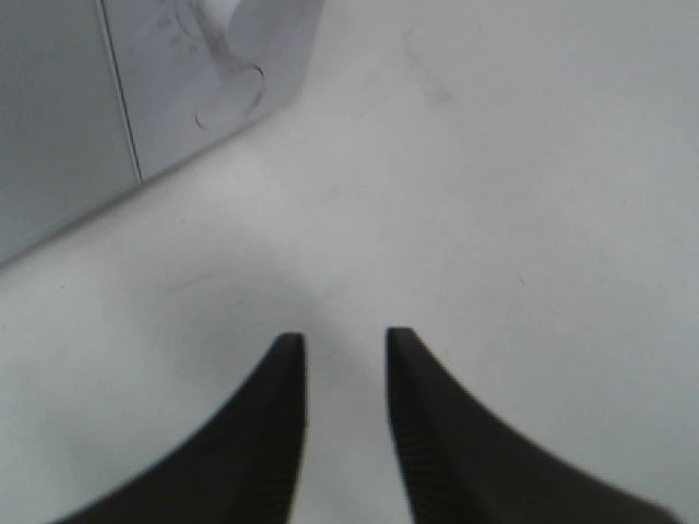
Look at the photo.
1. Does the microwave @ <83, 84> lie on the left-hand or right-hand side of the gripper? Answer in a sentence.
In the photo, the microwave @ <83, 84> is found to the left of the gripper.
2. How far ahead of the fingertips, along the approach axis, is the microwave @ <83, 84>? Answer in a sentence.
Along the gripper's pointing direction, the microwave @ <83, 84> lies ahead of the fingertips by 86 millimeters.
